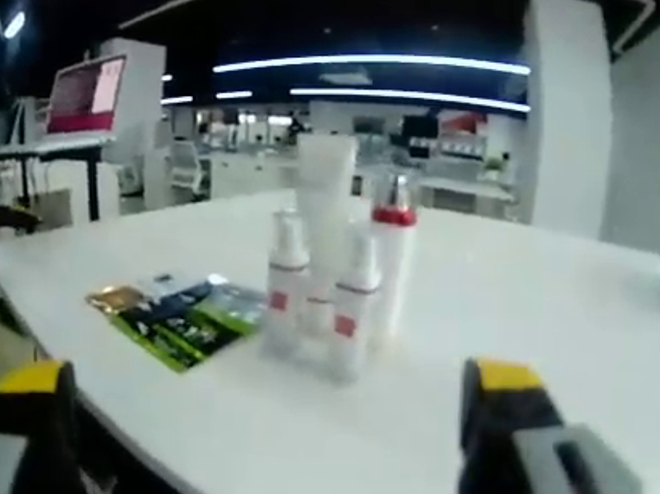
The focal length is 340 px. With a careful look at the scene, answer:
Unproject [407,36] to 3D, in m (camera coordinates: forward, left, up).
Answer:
(3.869, -1.178, 2.809)

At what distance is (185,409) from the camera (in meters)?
0.205

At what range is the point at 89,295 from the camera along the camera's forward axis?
0.319 metres

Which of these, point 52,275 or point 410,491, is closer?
point 410,491

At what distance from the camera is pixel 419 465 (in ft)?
0.595

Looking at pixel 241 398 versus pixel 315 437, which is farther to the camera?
pixel 241 398

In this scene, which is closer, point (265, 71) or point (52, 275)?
point (52, 275)

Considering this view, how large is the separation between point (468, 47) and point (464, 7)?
1057 mm

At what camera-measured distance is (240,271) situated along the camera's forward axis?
0.468 meters

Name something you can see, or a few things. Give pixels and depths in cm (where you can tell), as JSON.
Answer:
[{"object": "white table", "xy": [591, 371]}, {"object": "red-capped bottle", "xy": [395, 249], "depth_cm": 28.1}, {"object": "monitor", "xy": [84, 95], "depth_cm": 68.4}, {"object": "tall white tube", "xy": [326, 212], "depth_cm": 29.4}]

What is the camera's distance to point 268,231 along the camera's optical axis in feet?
2.257

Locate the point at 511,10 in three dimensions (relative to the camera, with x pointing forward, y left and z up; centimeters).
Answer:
(258.0, -212.4, 242.6)

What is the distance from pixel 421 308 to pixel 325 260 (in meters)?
0.175

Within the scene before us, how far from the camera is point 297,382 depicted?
0.846ft

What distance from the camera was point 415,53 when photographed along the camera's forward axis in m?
4.306

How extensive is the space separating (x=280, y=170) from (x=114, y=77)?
2388 mm

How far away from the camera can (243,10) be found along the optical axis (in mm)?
3504

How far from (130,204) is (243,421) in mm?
4154
